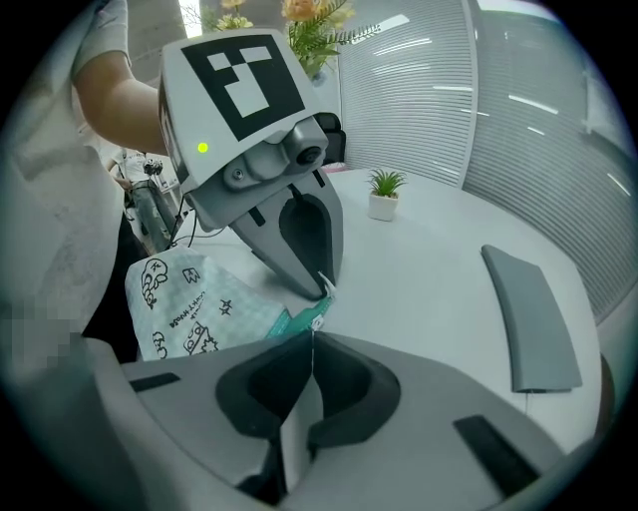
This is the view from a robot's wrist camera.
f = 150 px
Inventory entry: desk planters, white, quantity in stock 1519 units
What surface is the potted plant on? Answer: It is on a smooth white table.
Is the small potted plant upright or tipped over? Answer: The small potted plant is upright.
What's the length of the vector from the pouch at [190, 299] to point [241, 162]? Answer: 118 mm
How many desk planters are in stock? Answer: There are 1519 units in stock.
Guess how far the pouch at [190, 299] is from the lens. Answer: 103 mm
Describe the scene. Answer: Two grey grippers meet at the edge of a light teal pouch with black doodles, above a white table. A small potted plant and a flat grey object are also on the table, with flowers and window blinds behind. A person in a light-coloured top stands at the left.
